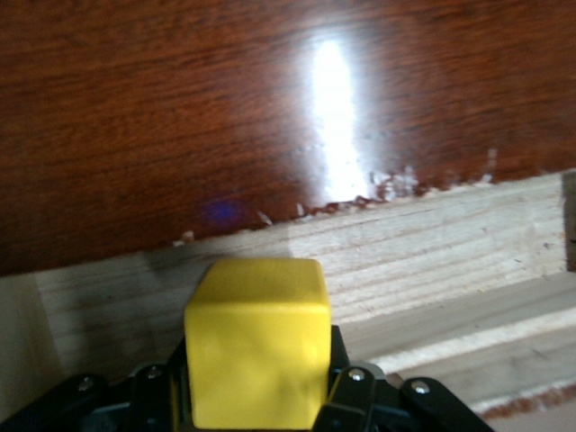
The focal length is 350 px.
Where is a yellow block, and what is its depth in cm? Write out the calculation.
Pixel: (256, 317)
Opposite edges: (186, 344), (329, 344)
Span in the image = 329 - 186 = 143 px
Real span ≈ 5.0 cm
Distance from the camera = focal length · real span / span in the image = 350 · 5.0 / 143 = 12.2 cm
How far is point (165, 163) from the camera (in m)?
0.091
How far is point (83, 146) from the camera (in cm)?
8.7
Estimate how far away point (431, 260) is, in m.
0.198
